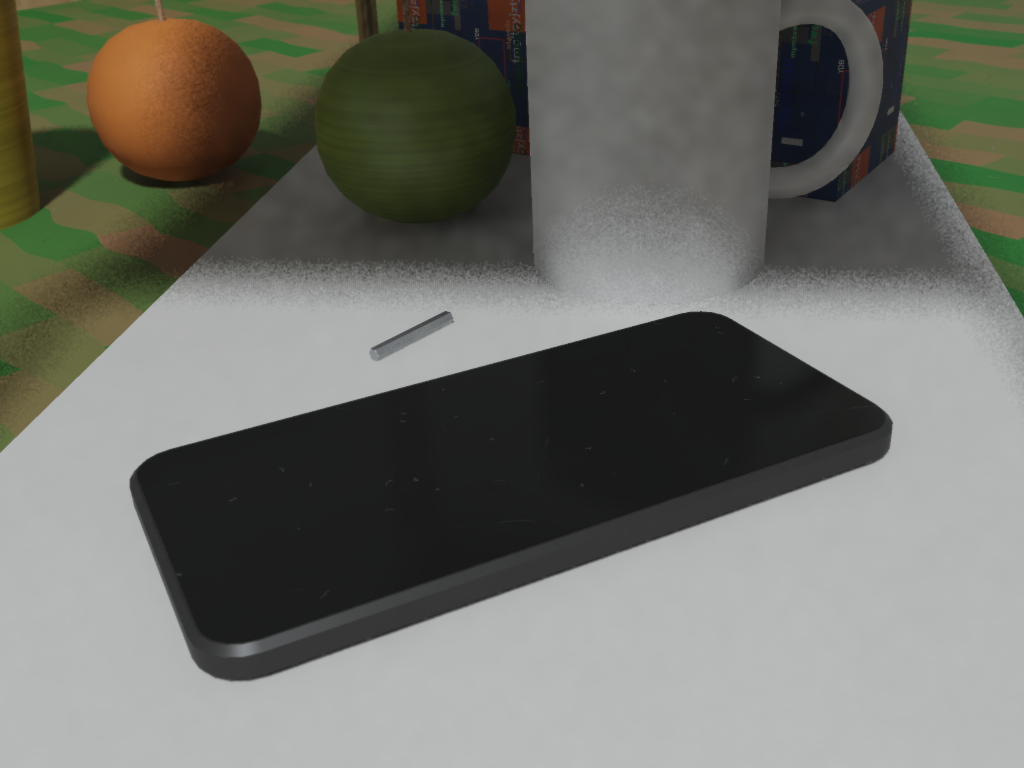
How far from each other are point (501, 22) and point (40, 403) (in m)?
0.241

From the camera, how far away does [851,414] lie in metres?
0.258

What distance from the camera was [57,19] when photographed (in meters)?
0.867

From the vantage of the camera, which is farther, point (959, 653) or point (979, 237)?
point (979, 237)

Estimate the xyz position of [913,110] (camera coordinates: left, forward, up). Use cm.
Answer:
(-19.0, 53.9, 13.0)

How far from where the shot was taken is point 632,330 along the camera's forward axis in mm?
302

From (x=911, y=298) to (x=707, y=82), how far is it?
89mm

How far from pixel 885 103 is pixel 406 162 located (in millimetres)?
189

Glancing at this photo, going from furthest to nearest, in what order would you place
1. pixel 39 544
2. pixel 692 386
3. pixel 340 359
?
1. pixel 340 359
2. pixel 692 386
3. pixel 39 544

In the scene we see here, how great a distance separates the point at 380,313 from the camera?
0.339m

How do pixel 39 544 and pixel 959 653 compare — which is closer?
pixel 959 653

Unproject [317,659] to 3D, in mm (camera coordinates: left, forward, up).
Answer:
(35, 206, -50)

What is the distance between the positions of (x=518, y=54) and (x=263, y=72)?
0.268m

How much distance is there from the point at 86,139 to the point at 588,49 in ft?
1.114

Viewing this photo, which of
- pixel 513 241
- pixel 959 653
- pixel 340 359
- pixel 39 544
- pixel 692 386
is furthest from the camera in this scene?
pixel 513 241

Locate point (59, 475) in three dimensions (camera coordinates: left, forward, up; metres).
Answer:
(0.106, 0.266, -0.021)

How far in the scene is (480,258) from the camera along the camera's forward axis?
375mm

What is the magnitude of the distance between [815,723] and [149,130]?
1.194 feet

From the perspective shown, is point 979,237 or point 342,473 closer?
point 342,473

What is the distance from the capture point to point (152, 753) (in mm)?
187

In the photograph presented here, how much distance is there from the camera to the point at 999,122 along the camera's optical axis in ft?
1.689

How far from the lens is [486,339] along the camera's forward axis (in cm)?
32.0

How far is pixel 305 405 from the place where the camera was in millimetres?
291
